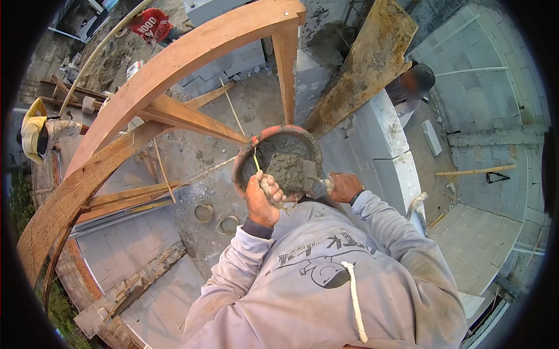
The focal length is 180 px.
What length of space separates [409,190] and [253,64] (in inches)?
90.48

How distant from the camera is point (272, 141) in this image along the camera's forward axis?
0.64 metres

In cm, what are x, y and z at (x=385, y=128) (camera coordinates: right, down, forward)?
(38.0, -16.6, 56.6)

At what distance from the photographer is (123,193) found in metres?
1.08

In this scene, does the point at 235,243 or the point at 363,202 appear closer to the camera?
the point at 235,243

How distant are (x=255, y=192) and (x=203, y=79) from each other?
2.08 metres

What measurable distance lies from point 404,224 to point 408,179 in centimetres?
35.1

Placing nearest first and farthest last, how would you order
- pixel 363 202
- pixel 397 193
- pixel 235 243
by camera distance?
pixel 235 243, pixel 363 202, pixel 397 193

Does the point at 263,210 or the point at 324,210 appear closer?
the point at 263,210

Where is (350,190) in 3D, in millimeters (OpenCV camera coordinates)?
(184, 45, 457)

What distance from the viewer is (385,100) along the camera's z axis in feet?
1.83

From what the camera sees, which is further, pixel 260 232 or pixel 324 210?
pixel 324 210

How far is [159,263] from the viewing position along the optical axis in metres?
1.72

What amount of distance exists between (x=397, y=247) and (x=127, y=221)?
2.44m

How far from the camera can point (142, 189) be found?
1416 millimetres

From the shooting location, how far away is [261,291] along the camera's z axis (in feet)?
0.69

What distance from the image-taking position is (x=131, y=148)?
32.8cm

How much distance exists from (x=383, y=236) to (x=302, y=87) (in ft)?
2.16

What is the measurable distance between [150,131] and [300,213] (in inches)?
20.08

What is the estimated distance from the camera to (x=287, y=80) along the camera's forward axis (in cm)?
60.3

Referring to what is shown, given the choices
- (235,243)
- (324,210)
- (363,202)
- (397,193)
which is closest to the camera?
(235,243)

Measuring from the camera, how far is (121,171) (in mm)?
1549

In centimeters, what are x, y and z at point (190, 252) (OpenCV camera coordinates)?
(-141.5, 121.8, 235.4)
